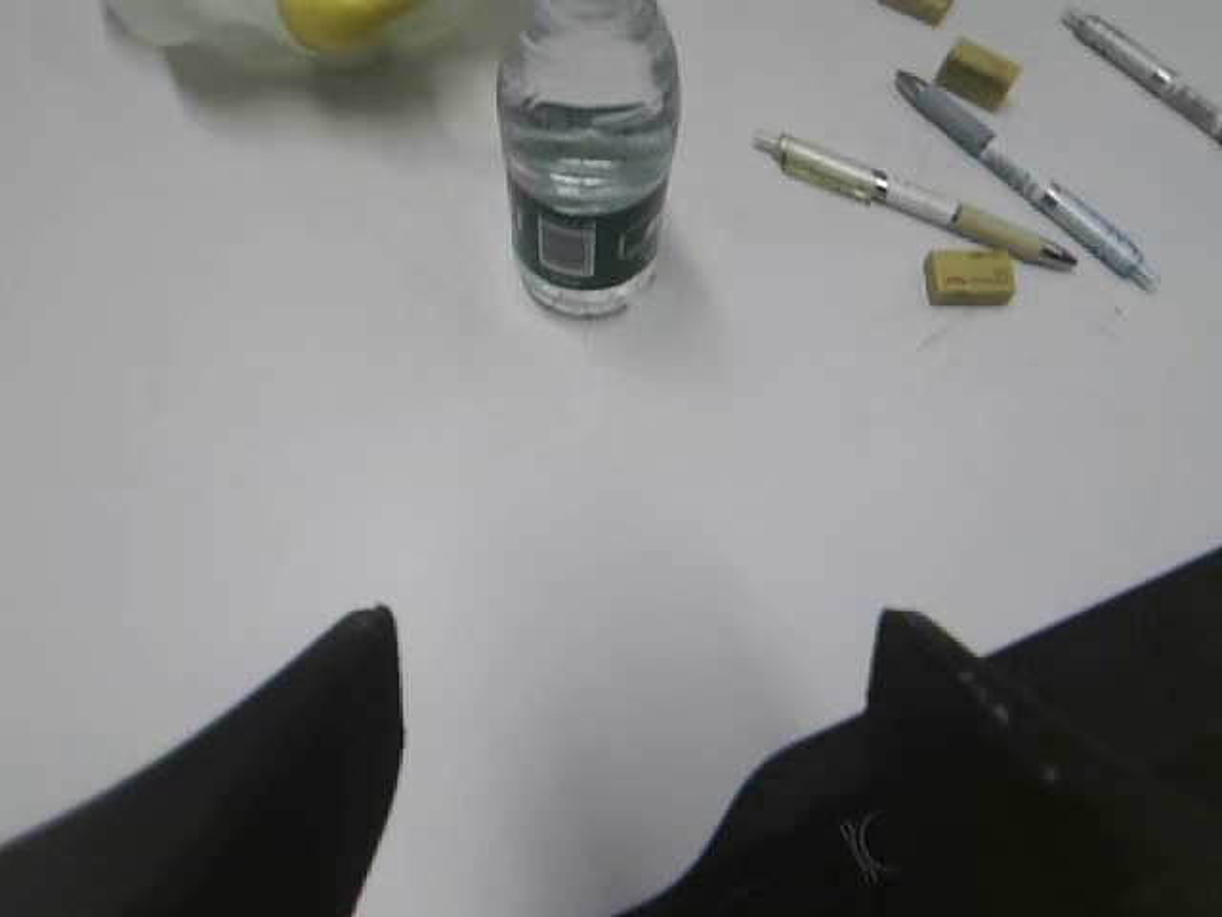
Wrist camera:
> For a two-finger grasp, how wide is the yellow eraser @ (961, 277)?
0.9 in.
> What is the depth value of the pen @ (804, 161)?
16.3 in.
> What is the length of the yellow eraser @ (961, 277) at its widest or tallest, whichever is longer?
1.4 in.
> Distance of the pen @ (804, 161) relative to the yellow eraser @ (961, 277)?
3.3 in.
